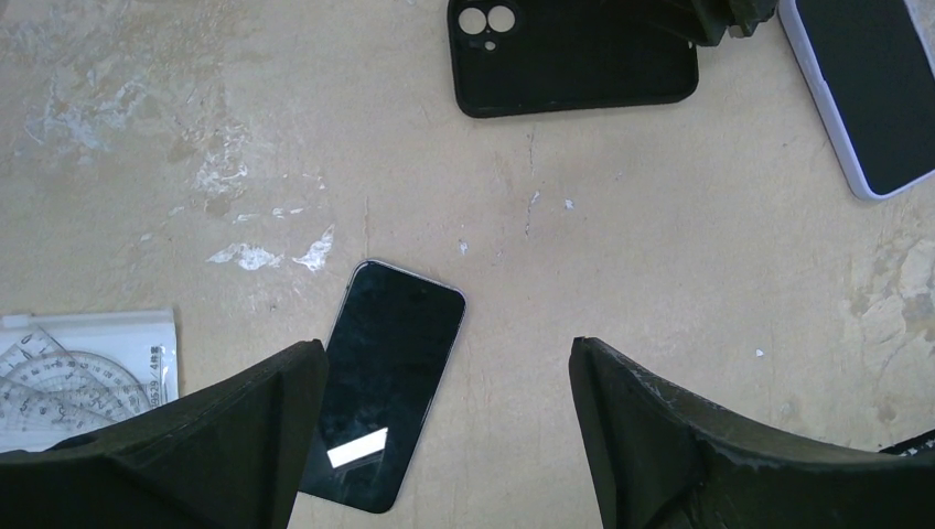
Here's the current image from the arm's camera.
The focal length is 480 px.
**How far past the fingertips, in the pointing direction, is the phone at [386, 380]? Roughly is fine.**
2 inches.

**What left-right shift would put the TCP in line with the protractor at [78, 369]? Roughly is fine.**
Left: 8 inches.

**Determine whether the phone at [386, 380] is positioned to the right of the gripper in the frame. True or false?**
False.

